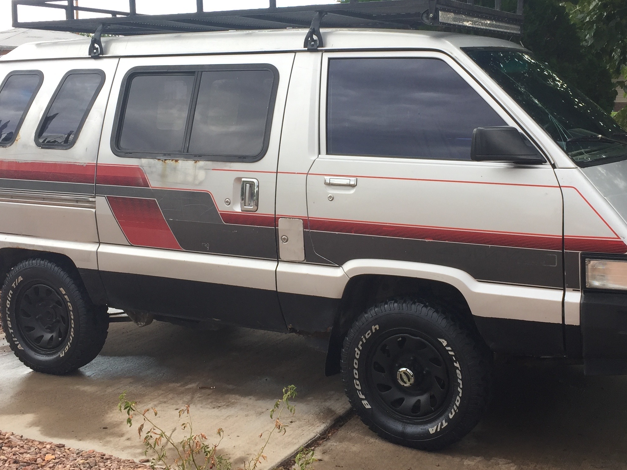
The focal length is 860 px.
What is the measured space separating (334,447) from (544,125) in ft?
6.51

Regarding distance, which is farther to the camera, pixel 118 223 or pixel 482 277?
pixel 118 223

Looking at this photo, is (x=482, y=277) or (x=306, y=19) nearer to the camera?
(x=482, y=277)

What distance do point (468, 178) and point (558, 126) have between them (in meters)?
0.56

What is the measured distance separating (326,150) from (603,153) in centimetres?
146

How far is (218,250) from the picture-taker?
4982mm

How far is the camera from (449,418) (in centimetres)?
441

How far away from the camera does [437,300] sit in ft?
14.8

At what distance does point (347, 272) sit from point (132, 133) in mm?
1674

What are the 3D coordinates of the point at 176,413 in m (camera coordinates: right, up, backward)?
(-0.79, -1.03, -5.04)

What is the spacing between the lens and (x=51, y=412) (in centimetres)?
511

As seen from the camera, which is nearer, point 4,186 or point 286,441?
point 286,441

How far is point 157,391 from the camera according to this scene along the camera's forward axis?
540cm

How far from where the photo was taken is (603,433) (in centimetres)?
475

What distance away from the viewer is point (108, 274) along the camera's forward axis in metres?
5.43

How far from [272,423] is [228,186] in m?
1.35

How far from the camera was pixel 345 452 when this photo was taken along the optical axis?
4.52m

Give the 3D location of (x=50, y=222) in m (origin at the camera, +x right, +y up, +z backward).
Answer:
(-1.70, 0.08, -5.57)

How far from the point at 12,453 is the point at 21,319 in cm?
154

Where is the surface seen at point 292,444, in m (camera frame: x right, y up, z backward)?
(-0.11, -1.10, -4.59)

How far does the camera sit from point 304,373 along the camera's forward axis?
18.8 feet
